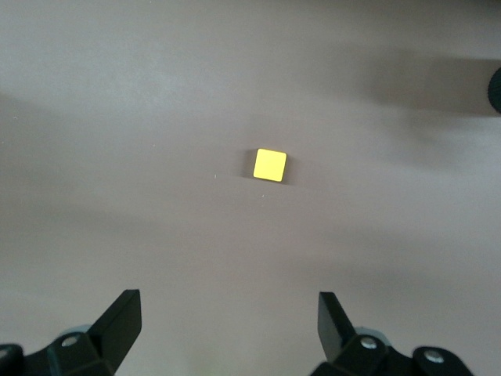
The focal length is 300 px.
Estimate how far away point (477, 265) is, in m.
0.57
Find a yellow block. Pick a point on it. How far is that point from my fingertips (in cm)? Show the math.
Where the fingertips would meet: pixel (232, 299), depth ≈ 16.4 cm
Yellow block: pixel (270, 162), depth ≈ 52.1 cm
Ahead = object depth - fingertip depth = 52.1 - 16.4 = 35.7 cm
Right of the fingertips ≈ 4.2 cm
Down from the fingertips ≈ -10.6 cm
Distance = √(ahead² + right² + down²) = √(35.7² + 4.2² + (-10.6)²) = 37.5 cm
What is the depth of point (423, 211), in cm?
56.6
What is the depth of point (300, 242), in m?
0.59
